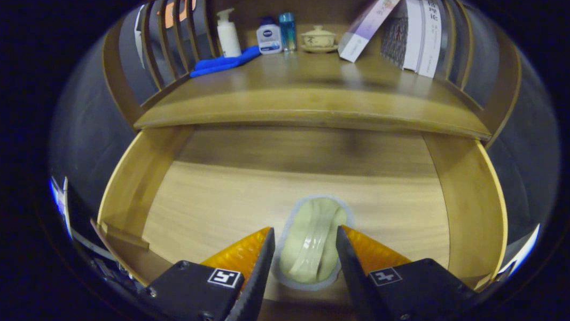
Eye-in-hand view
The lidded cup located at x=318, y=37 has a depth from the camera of 27.0 centimeters.
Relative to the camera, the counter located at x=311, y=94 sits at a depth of 16.3 centimeters.
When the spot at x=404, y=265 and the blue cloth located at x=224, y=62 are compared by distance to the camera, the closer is the spot at x=404, y=265.
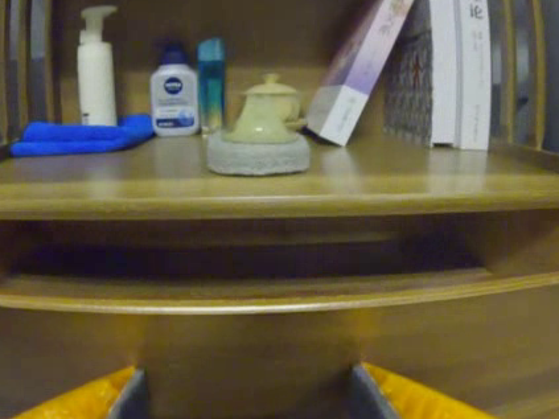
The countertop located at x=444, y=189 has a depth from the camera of 26.1 centimeters.
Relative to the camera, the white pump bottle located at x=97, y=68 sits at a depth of 45.4 centimeters.
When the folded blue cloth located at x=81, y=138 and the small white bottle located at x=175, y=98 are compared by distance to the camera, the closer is the folded blue cloth.
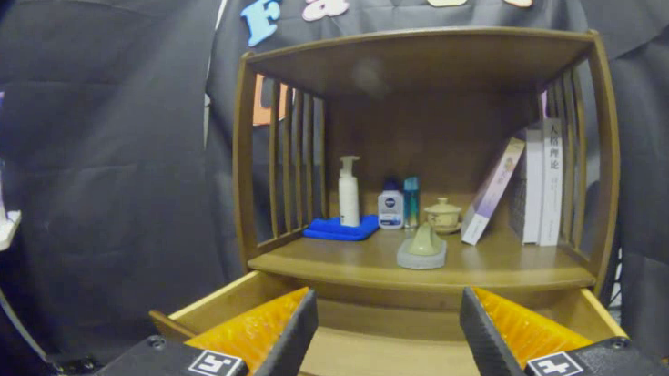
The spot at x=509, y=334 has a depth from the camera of 8.7 centimeters.
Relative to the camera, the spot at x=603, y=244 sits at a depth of 25.5 centimeters.
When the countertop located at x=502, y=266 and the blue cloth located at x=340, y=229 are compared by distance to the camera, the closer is the countertop.
